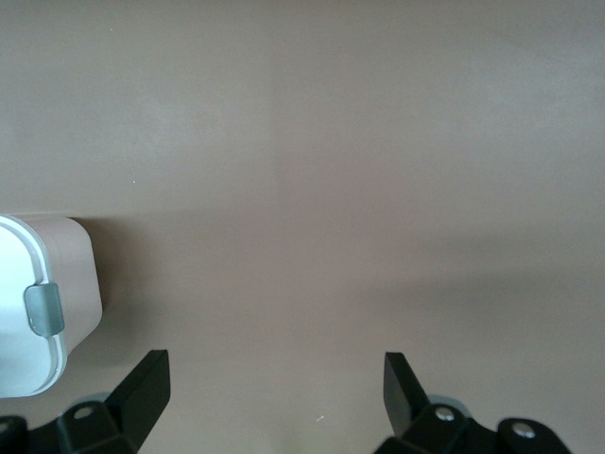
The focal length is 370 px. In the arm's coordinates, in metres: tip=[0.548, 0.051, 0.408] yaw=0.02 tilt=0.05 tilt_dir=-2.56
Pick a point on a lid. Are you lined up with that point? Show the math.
Lid: pixel (32, 347)
Spot straight below the gripper: (307, 229)
Offset right in the image ≈ -0.332 m
Offset up in the image ≈ -0.122 m
Image right, in the arm's axes = (cos(yaw), sin(yaw)) = (cos(0.02), sin(0.02)) = (1.000, 0.020)
Image up, in the arm's axes = (-sin(yaw), cos(yaw)) = (-0.020, 1.000)
Move = offset right × image right + offset up × image up = -0.332 × (1.000, 0.020) + (-0.122) × (-0.020, 1.000) = (-0.330, -0.129) m
New position = tip + move = (0.548, 0.051) + (-0.330, -0.129) = (0.218, -0.078) m
Distance to move = √((-0.330)² + (-0.129)²) = 0.354 m
Lined up (within 0.02 m)? 0.354 ≥ 0.02, so no
